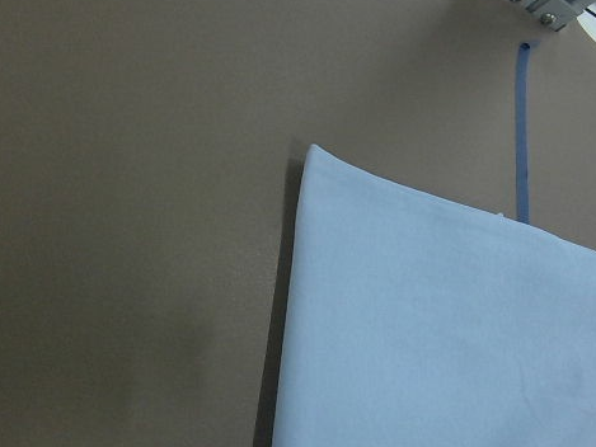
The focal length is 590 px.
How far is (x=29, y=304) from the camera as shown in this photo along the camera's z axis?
199 millimetres

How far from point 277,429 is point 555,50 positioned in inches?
13.56

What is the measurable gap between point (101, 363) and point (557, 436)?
23.0 cm

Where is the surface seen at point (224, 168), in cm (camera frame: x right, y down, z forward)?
(-3.2, -2.4, 25.4)

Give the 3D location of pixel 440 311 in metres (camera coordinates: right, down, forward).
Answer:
(0.069, 0.043, 0.290)

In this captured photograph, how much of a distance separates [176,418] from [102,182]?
0.09m

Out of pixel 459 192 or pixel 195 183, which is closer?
pixel 195 183

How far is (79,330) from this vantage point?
0.20m

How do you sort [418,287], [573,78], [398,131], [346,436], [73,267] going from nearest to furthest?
1. [73,267]
2. [346,436]
3. [418,287]
4. [398,131]
5. [573,78]

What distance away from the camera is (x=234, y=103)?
0.27m

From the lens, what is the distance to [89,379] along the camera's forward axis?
20.1cm

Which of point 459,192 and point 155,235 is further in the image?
point 459,192

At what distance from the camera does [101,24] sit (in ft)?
0.81

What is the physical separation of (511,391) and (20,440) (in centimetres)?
22.3

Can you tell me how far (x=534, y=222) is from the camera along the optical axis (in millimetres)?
350

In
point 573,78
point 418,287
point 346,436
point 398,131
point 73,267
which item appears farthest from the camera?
point 573,78

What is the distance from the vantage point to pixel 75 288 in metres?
0.21

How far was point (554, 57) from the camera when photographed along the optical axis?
42.3cm

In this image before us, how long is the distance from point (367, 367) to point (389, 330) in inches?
0.85

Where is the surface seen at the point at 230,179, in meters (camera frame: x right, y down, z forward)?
(-0.029, -0.019, 0.254)

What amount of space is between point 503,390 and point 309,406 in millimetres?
113

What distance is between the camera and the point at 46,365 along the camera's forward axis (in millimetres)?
196

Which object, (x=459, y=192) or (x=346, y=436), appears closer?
(x=346, y=436)
